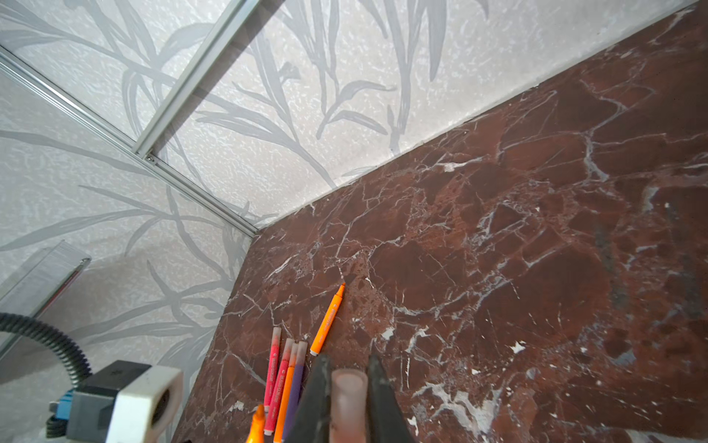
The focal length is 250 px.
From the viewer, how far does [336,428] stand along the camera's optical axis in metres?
0.079

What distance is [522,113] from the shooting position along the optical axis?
41.5cm

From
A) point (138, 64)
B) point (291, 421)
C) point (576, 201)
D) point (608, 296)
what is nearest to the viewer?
point (608, 296)

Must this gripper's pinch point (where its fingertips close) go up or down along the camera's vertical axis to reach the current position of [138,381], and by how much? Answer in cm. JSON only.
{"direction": "down", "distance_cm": 4.0}

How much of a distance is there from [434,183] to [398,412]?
43.6 cm

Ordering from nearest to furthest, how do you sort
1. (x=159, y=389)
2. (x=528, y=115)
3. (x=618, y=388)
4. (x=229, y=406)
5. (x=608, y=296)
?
(x=159, y=389)
(x=618, y=388)
(x=608, y=296)
(x=528, y=115)
(x=229, y=406)

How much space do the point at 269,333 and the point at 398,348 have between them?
0.312 m

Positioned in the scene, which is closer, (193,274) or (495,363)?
(495,363)

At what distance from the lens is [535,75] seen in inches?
17.60

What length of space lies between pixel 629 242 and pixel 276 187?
72.2 cm

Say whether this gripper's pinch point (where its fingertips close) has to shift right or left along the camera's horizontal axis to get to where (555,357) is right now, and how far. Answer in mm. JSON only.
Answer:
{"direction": "right", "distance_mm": 203}

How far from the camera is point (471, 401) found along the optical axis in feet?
0.852

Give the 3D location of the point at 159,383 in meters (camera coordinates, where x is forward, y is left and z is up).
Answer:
(0.154, 0.115, -0.092)

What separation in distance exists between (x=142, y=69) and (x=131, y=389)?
25.80 inches

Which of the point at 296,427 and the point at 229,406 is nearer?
the point at 296,427

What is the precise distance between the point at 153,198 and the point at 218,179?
18.1 centimetres

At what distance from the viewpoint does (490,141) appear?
427 millimetres

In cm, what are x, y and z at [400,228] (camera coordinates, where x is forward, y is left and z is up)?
(45.2, -10.1, -0.9)

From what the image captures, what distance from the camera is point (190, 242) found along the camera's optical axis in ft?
2.495

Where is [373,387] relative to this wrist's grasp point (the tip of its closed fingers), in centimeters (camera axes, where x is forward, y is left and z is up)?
(-1.9, -1.0, 0.4)

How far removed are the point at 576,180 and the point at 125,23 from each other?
2.636 ft

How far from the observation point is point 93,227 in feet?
1.966

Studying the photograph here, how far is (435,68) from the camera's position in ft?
1.552

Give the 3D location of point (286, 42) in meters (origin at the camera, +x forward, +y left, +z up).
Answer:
(0.476, 0.111, 0.325)

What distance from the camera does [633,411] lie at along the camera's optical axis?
19.4cm

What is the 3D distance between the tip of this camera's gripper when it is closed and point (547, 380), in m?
0.252

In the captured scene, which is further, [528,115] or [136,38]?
[136,38]
